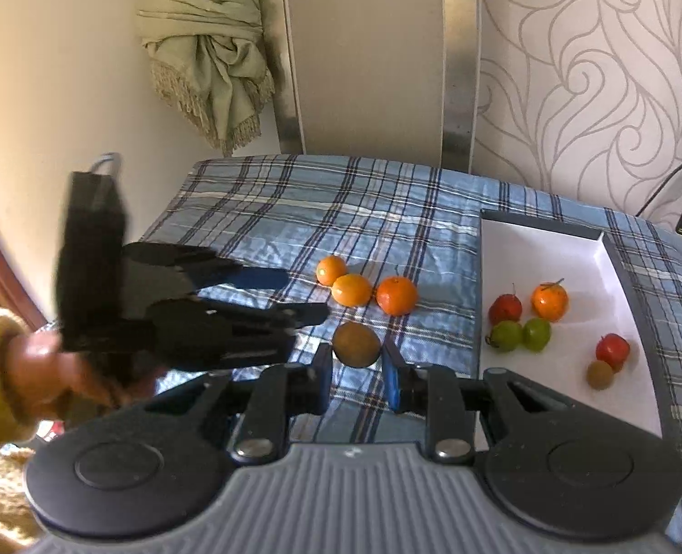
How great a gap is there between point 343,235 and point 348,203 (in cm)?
7.2

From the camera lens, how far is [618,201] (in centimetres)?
49.6

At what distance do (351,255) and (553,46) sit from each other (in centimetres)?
49.7

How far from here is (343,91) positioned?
555 mm

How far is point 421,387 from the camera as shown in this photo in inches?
3.65

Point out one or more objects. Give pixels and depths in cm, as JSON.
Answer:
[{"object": "white floor", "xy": [550, 242], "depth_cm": 35.3}, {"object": "green fringed cloth", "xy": [212, 74], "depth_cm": 49.6}, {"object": "brown kiwi", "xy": [356, 348], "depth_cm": 13.4}]

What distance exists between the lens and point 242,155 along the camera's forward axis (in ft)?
2.21

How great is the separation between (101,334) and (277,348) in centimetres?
10.1

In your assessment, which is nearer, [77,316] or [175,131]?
[77,316]

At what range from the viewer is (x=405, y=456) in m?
0.06

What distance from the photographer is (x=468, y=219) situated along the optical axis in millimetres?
424

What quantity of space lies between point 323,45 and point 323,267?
0.44 m

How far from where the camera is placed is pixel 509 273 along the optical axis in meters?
0.34

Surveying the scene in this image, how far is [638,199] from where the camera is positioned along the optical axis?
1.535ft

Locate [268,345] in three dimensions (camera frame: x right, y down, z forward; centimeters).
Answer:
(-4.1, 3.9, 18.8)

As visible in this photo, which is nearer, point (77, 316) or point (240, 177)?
point (77, 316)

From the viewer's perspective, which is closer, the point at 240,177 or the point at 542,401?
the point at 542,401

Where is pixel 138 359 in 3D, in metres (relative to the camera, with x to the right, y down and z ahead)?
(-0.124, 0.051, 0.176)
